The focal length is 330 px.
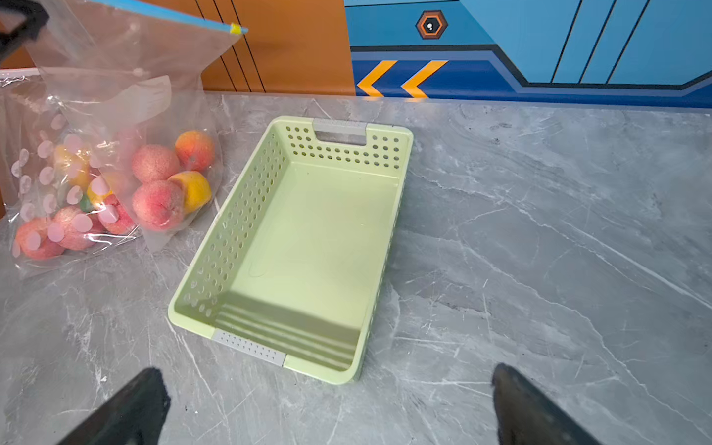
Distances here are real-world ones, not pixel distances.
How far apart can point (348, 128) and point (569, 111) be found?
1.142 ft

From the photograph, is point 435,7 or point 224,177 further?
point 224,177

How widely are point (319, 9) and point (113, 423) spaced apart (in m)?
0.578

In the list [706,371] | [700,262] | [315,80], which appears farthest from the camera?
[315,80]

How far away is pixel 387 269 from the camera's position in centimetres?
43.2

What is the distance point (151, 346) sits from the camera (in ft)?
1.358

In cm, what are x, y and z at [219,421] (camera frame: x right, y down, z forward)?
(-15.0, 19.9, 36.4)

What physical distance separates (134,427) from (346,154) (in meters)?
0.436

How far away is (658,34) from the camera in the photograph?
1.522ft

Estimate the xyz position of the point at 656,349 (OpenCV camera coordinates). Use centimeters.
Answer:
(28.8, 11.2, 36.0)

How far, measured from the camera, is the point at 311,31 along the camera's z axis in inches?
21.78

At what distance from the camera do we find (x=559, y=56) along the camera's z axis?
1.680 feet

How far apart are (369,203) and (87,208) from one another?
41.3cm

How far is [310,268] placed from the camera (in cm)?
44.0

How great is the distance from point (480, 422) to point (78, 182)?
1.927 ft

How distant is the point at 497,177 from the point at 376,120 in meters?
0.212

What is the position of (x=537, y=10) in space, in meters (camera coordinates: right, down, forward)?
(0.248, -0.276, 0.467)

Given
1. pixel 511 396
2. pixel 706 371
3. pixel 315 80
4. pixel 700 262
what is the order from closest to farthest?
pixel 511 396 → pixel 706 371 → pixel 700 262 → pixel 315 80

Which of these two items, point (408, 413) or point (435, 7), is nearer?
point (408, 413)

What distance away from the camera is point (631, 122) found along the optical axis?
506mm

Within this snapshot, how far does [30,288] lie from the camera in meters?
0.477

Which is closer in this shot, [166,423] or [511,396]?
[511,396]

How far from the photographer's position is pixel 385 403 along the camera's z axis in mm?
358
